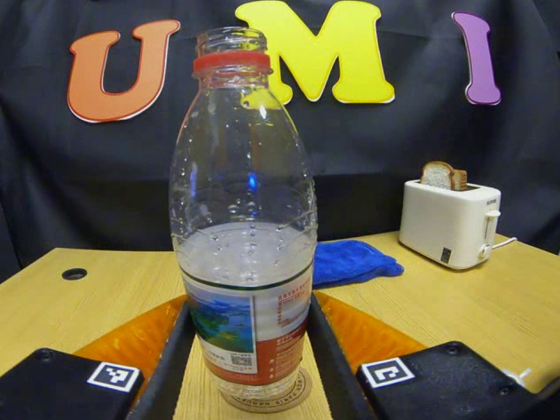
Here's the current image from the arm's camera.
Looking at point [336, 82] and point [238, 191], the camera sits closer to point [238, 191].
Point [144, 43] is at a depth of 474 mm.
Point [59, 36] has a depth from the camera of 427 mm.
A string stretched from point [238, 191] to point [145, 1] would measure 743 mm.
